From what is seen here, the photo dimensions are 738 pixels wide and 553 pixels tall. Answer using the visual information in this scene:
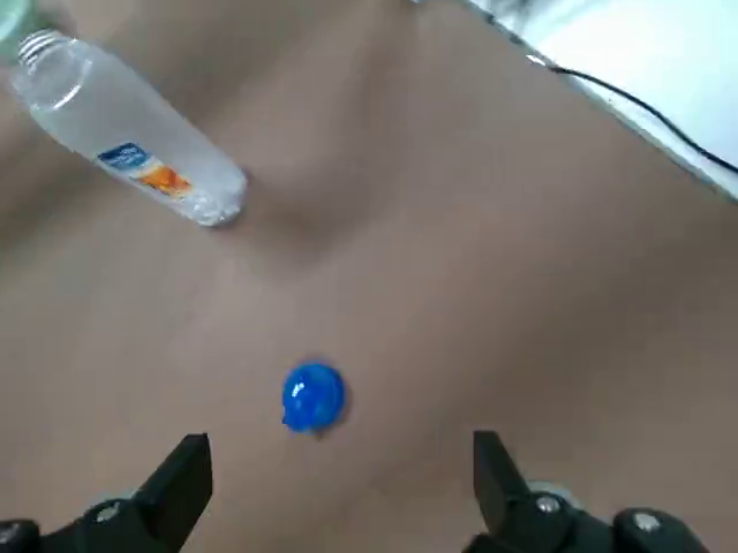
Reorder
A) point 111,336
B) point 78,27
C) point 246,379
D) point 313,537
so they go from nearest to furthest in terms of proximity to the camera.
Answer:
point 313,537, point 246,379, point 111,336, point 78,27

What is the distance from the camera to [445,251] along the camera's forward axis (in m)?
0.47

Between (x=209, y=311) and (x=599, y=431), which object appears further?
(x=209, y=311)

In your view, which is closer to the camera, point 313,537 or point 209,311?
point 313,537

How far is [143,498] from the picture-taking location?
0.11m

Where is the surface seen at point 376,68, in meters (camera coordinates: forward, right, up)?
(0.550, 0.007, 0.260)

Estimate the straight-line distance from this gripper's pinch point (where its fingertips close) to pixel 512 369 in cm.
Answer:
29.9

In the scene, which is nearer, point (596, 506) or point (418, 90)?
point (596, 506)

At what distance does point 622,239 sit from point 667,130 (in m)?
0.12

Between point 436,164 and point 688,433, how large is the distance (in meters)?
0.34

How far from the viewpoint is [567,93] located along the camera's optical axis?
473 mm

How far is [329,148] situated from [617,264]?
1.112 ft

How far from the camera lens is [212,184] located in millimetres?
493

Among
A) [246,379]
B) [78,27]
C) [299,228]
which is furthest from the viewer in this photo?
[78,27]

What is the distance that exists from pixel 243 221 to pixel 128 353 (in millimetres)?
213

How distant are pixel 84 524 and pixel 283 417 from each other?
1.201 ft

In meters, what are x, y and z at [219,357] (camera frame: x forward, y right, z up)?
(0.505, -0.171, -0.090)

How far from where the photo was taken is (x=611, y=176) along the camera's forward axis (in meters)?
0.44

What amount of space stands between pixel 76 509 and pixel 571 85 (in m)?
0.72

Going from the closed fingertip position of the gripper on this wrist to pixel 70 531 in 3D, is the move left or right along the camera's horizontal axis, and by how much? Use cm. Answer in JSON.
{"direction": "left", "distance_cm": 5.5}

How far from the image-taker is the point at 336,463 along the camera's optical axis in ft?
1.44

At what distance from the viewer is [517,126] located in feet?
1.57

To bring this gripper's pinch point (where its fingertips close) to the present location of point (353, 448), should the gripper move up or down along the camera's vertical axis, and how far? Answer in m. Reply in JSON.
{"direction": "down", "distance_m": 0.113}

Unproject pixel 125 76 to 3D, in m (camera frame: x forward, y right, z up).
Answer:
(0.373, -0.207, 0.171)

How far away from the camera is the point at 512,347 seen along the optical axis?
42.2cm

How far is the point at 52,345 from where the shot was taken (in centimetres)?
57.7

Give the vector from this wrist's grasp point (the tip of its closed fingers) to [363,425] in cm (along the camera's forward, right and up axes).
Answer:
(28.6, 0.2, -9.1)
